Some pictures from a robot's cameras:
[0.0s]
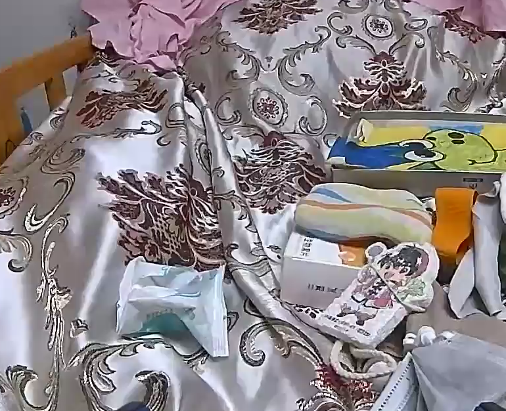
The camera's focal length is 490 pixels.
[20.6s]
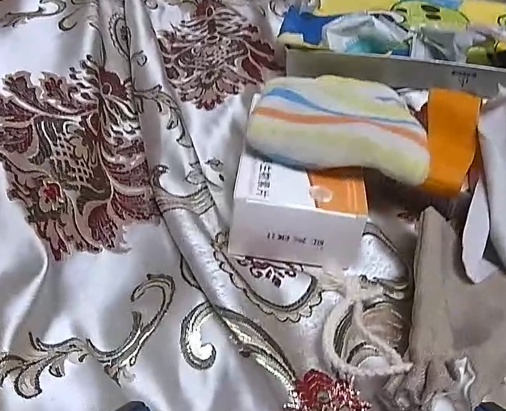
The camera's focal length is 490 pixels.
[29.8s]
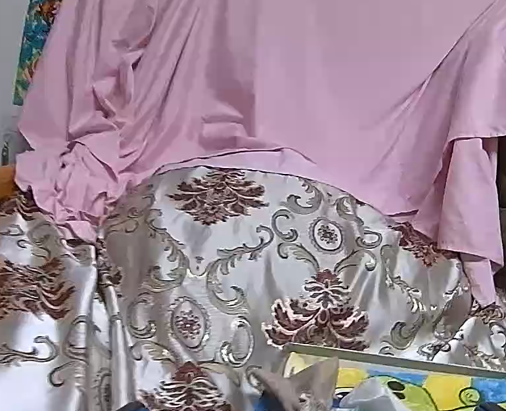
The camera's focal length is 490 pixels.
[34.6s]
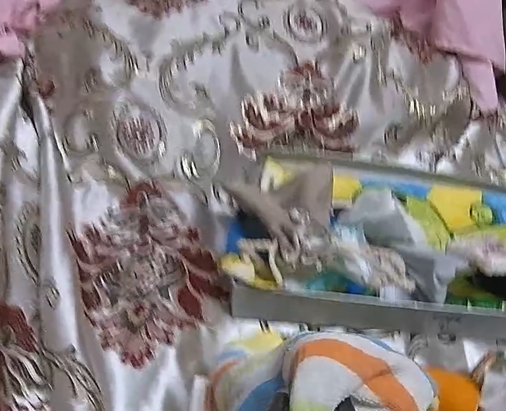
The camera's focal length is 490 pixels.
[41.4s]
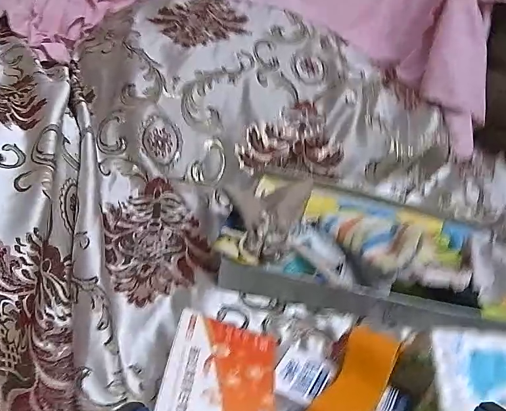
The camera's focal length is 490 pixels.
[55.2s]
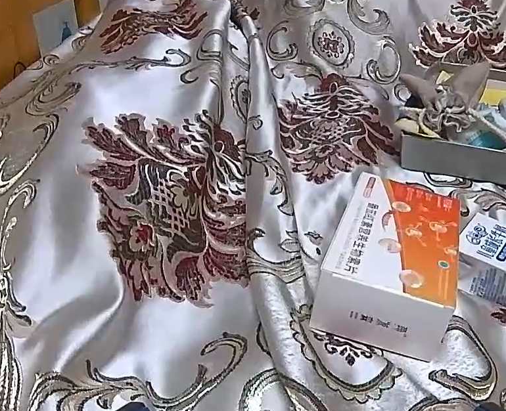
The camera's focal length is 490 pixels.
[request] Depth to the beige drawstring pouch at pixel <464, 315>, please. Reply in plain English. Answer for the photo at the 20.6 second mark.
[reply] The beige drawstring pouch at pixel <464, 315> appears at a camera distance of 0.250 m.
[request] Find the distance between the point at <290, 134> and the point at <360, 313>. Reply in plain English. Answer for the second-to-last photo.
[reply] The vector from the point at <290, 134> to the point at <360, 313> has a length of 0.341 m.
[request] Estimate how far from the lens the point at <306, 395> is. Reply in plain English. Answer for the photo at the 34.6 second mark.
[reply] The point at <306, 395> appears at a camera distance of 0.133 m.
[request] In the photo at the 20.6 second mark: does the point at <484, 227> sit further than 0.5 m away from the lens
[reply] no
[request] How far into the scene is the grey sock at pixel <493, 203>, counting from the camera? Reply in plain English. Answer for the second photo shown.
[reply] The camera is separated from the grey sock at pixel <493, 203> by 0.289 m.
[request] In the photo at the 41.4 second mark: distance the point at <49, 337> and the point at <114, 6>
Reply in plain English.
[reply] Measured in 3D, the distance from the point at <49, 337> to the point at <114, 6> is 0.810 m.
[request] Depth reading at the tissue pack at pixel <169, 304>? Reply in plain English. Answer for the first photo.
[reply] Looking through the camera, the tissue pack at pixel <169, 304> is about 0.324 m away.
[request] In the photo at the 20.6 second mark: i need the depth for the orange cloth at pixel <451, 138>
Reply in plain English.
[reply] Along the camera's viewing axis, the orange cloth at pixel <451, 138> is 0.331 m out.
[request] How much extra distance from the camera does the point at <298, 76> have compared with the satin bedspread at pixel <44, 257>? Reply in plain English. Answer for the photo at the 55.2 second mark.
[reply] The additional distance from the camera to the point at <298, 76>, beyond the satin bedspread at pixel <44, 257>, is 0.333 m.
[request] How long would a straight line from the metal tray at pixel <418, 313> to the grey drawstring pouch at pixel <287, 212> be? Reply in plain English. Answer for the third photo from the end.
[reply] Measured point to point, the metal tray at pixel <418, 313> and the grey drawstring pouch at pixel <287, 212> are 0.128 m apart.
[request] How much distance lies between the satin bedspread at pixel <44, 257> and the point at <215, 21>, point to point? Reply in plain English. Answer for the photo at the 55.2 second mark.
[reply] The vector from the satin bedspread at pixel <44, 257> to the point at <215, 21> has a length of 0.368 m.
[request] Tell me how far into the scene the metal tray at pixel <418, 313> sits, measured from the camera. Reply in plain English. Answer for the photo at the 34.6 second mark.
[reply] The metal tray at pixel <418, 313> sits 0.356 m from the camera.
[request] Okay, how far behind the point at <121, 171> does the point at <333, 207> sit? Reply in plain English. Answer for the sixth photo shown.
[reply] With the point at <121, 171> set to zero depth, the point at <333, 207> sits at 0.080 m.
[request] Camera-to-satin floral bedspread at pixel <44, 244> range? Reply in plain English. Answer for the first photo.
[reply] The satin floral bedspread at pixel <44, 244> appears at a camera distance of 0.395 m.
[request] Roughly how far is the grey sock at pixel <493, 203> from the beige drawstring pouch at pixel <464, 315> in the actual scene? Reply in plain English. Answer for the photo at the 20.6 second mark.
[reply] Measured point to point, the grey sock at pixel <493, 203> and the beige drawstring pouch at pixel <464, 315> are 0.083 m apart.
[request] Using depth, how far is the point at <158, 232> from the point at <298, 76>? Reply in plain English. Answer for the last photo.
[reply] The 3D distance between the point at <158, 232> and the point at <298, 76> comes to 0.352 m.
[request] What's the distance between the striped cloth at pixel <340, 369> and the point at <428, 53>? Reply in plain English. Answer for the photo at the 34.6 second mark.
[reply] Straight-line distance, the striped cloth at pixel <340, 369> to the point at <428, 53>: 0.675 m.
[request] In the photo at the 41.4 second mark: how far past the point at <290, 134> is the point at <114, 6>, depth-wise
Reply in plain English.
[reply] The camera's distance to the point at <114, 6> is greater than its distance to the point at <290, 134> by 0.217 m.
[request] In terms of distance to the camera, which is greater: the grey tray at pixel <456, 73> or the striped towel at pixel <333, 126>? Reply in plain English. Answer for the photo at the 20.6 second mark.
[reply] From the camera's viewpoint, the farther of the grey tray at pixel <456, 73> and the striped towel at pixel <333, 126> is the grey tray.
